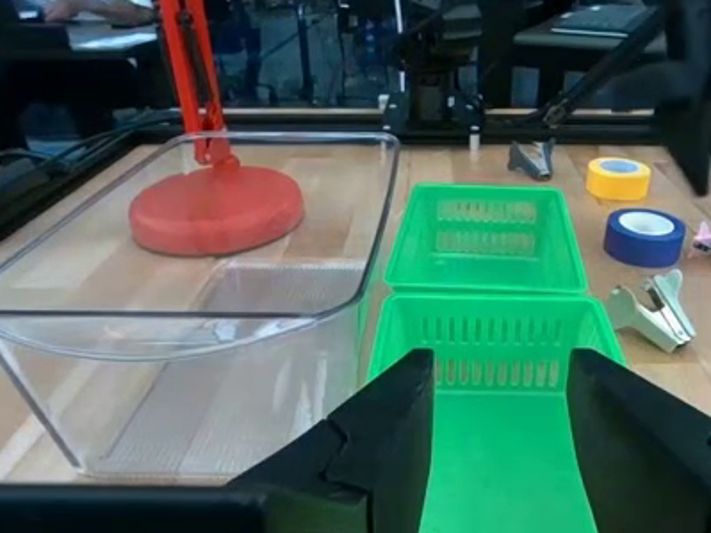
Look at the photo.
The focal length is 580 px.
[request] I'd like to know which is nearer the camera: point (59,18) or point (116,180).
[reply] point (116,180)
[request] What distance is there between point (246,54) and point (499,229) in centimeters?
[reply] about 343.9 centimetres
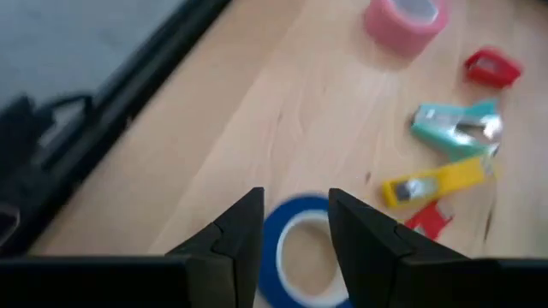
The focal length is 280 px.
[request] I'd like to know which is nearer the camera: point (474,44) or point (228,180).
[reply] point (228,180)
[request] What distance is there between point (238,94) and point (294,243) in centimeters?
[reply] about 10.0 centimetres
